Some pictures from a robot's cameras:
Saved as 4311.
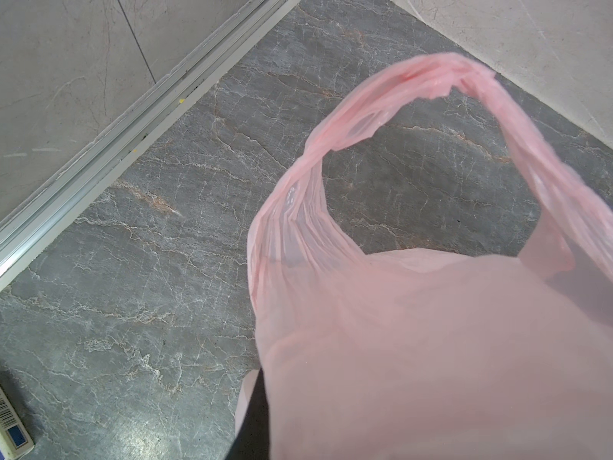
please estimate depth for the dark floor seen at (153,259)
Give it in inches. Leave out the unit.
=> 8.5
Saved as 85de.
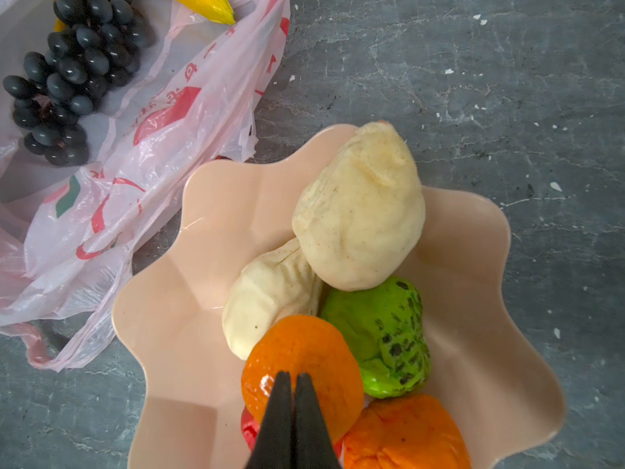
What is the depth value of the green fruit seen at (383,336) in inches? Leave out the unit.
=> 5.5
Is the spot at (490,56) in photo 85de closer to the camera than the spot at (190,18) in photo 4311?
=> yes
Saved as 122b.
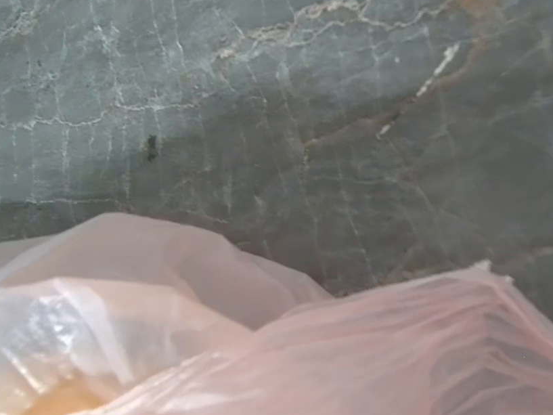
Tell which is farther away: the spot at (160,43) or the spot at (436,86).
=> spot at (160,43)
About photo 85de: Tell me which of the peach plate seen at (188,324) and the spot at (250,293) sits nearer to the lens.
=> spot at (250,293)
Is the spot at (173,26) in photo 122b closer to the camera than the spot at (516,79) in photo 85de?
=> yes
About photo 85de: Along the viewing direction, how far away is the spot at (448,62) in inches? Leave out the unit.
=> 9.4
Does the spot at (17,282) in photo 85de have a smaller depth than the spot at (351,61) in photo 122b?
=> no
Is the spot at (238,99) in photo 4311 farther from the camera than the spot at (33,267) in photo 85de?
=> yes
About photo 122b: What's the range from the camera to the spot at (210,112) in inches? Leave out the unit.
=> 6.9
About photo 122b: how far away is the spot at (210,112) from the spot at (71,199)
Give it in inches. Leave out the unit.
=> 3.0
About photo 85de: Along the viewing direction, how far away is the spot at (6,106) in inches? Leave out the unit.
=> 8.6
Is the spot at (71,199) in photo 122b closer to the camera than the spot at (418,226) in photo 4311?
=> yes
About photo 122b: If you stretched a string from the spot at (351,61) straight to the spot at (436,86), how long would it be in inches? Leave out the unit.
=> 1.2
